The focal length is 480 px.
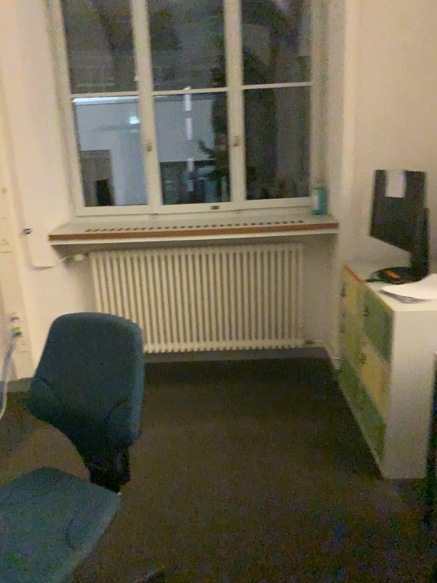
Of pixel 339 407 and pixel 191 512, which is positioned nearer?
pixel 191 512

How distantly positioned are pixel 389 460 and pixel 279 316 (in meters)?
1.33

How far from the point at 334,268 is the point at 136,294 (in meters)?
1.32

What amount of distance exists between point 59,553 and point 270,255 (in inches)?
92.9

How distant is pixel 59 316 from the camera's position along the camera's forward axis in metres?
1.58

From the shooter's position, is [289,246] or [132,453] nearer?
[132,453]

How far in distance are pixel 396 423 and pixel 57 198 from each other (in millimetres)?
2495

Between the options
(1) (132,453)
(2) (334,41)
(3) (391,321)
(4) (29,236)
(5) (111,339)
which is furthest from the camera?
(4) (29,236)

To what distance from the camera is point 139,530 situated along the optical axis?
1.95 metres

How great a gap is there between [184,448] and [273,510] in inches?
24.3

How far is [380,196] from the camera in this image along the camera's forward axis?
2.62 meters

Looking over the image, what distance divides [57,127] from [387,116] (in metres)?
2.08

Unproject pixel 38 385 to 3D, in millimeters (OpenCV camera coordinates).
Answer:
(-572, 319, 1547)

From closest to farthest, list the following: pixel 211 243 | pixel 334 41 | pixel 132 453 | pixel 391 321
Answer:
pixel 391 321 < pixel 132 453 < pixel 334 41 < pixel 211 243

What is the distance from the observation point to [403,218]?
2299mm

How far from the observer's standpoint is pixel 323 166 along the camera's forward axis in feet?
10.00

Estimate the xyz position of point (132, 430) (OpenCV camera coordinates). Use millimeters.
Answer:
(-246, 417, 1390)

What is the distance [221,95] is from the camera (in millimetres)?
3197

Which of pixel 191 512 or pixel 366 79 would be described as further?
pixel 366 79

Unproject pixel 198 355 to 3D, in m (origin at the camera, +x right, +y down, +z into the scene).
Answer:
(-0.14, 0.50, 3.44)

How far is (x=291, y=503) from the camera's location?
206 cm

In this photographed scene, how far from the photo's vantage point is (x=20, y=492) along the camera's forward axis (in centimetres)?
147

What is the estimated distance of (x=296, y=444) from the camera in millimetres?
2480
